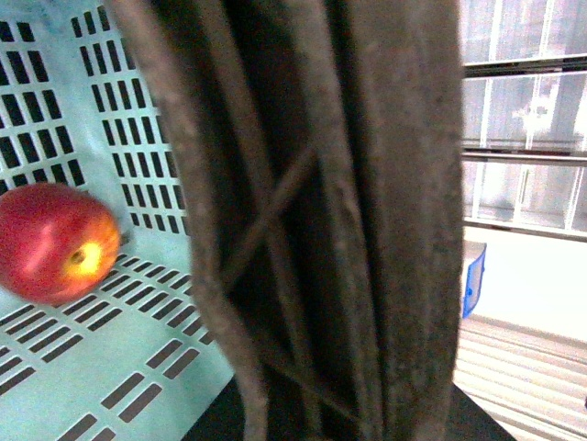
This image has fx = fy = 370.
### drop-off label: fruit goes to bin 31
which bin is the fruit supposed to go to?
the fruit is supposed to go to bin 31.

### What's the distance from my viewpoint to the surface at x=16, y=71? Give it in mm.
254 millimeters

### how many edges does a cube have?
a cube has 12 edges.

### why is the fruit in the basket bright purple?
it isn't purple, the fruit is red with a bit of yellow.

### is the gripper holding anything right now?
nothing that can be seen

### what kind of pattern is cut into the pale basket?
rows of narrow slots

